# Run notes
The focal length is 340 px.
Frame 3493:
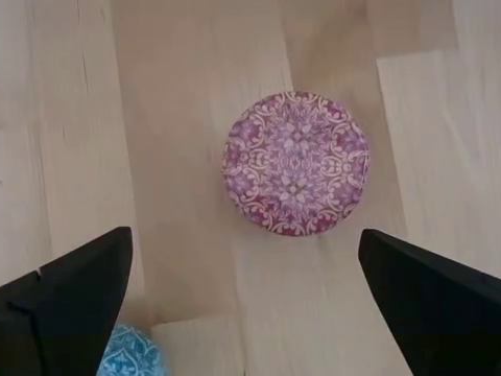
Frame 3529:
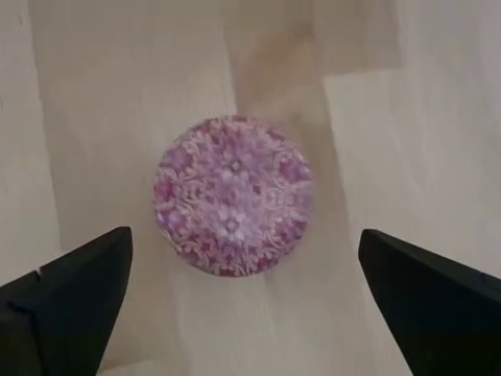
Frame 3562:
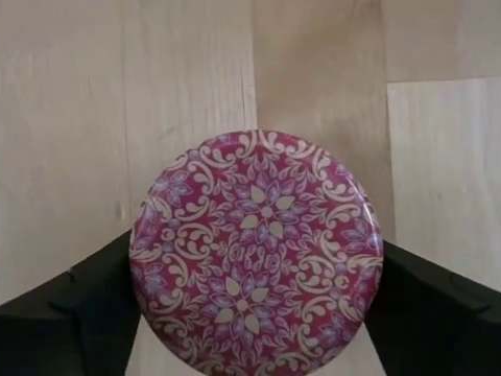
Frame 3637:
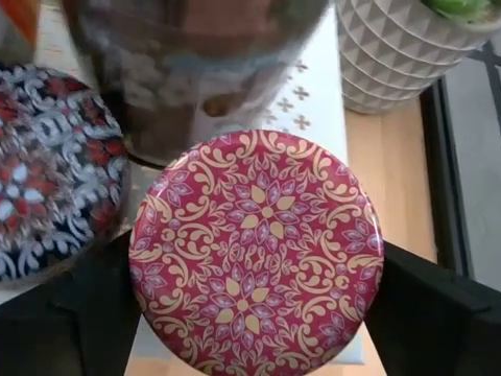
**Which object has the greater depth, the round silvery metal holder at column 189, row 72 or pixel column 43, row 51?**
Pixel column 43, row 51.

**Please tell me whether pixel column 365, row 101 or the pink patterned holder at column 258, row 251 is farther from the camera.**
Pixel column 365, row 101.

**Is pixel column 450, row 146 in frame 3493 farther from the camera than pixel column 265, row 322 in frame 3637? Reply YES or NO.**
YES.

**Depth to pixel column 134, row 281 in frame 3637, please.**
8.1 cm.

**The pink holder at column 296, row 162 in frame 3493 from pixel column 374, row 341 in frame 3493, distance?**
11.1 cm.

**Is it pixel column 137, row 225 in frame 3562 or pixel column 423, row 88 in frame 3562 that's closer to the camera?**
Pixel column 137, row 225 in frame 3562.

